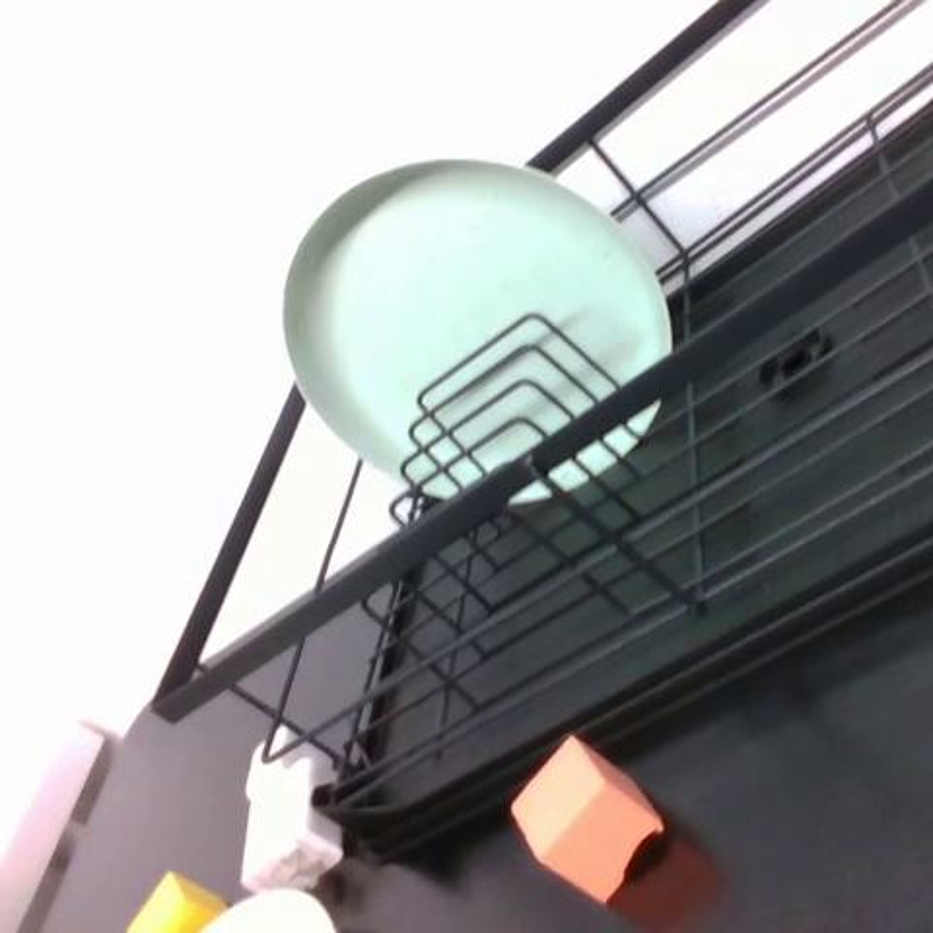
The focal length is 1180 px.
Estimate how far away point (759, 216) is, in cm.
72.7
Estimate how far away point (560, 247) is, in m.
0.596
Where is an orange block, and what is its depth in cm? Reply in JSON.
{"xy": [586, 817], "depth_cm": 9.3}
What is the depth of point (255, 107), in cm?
64.0
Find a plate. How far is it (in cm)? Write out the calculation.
Position in the image: (438, 257)
Edges: (314, 407), (598, 209)
Apparent span = √((598 - 314)² + (407 - 209)²) = 346 px
True span ≈ 18.0 cm
Depth = focal length × true span / apparent span = 1180 × 18.0 / 346 = 61.4 cm
